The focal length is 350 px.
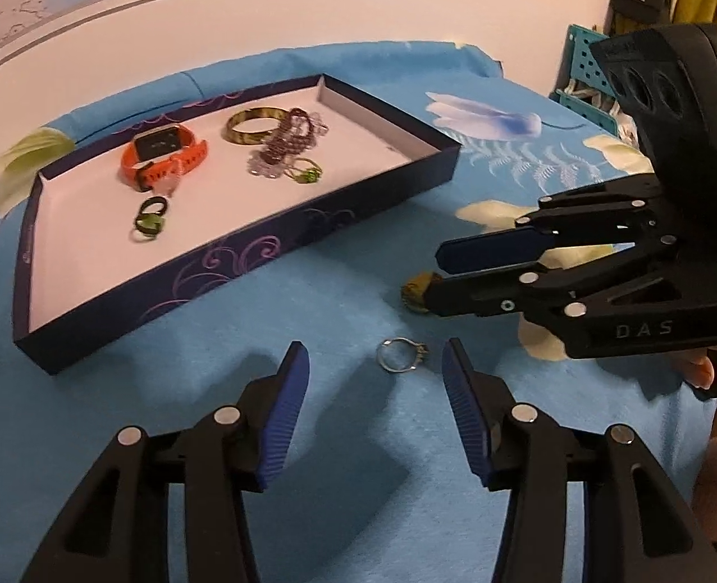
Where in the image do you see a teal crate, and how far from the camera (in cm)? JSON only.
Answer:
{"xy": [584, 67], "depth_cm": 65.0}

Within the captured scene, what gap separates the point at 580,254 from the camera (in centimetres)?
20.1

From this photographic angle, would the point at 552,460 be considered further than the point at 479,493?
No

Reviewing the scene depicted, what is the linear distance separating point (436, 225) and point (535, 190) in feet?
0.367

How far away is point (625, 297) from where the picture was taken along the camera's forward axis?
0.295ft

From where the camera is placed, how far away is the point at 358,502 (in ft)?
0.367

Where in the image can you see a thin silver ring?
(402, 355)

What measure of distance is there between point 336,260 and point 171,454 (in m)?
0.134

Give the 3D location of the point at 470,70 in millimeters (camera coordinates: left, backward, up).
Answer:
(-197, -497, 388)

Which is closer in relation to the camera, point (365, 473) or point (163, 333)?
point (365, 473)

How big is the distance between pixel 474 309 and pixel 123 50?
385mm

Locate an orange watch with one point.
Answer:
(163, 154)

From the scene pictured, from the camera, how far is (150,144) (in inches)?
8.95

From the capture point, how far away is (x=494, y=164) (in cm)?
26.8

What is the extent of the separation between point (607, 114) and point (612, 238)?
0.879m

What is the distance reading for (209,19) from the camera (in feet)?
0.835

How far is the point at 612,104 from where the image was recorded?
0.656 m

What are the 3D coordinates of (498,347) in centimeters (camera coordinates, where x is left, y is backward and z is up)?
(-6.8, -15.8, -2.8)

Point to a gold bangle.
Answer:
(256,126)

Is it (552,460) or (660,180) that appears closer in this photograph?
(552,460)

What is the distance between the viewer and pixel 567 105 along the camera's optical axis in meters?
0.753

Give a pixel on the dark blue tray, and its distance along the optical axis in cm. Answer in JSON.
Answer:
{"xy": [236, 253], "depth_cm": 16.0}
